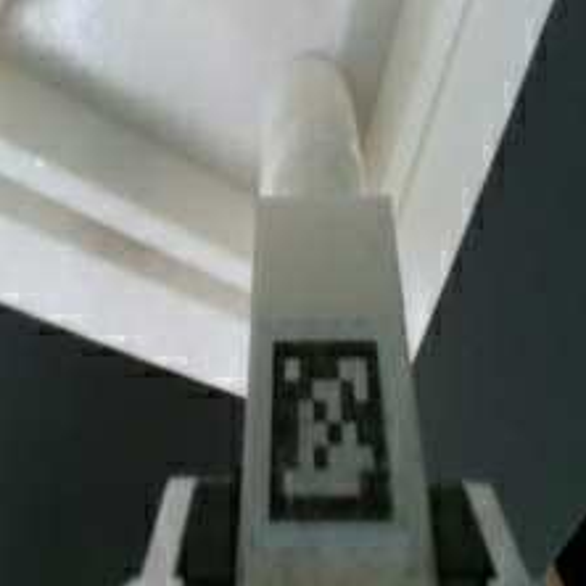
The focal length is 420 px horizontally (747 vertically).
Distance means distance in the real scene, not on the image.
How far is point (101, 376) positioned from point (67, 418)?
0.024m

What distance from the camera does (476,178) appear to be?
12.4 centimetres

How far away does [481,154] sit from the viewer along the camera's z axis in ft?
0.399

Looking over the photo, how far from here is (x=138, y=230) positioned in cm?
12.9

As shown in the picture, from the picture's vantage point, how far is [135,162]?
13.6 centimetres

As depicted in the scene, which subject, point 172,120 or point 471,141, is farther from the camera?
point 172,120

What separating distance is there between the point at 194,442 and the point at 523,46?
16.0cm

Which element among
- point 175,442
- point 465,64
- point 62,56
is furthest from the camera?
point 175,442

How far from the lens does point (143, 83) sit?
0.455ft

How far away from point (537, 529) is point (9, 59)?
0.894ft

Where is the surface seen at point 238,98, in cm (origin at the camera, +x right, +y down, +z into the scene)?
(-1.8, -3.7, 14.1)

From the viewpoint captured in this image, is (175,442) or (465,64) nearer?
(465,64)

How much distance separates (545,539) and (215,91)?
0.742 ft

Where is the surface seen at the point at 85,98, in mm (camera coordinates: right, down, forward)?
(-69, -36, 140)

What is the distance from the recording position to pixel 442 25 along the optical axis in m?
0.110

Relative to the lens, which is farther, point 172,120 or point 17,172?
point 172,120

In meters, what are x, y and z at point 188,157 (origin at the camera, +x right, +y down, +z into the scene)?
(-0.037, -0.027, 0.148)

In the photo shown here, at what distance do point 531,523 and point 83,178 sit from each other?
0.784 ft

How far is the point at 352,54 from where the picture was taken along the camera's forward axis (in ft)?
0.452

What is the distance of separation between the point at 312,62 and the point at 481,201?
7.4 centimetres

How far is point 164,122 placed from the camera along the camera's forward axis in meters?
0.143

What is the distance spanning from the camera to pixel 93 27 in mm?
132

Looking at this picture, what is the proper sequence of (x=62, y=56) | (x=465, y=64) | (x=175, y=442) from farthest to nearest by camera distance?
(x=175, y=442) > (x=62, y=56) > (x=465, y=64)
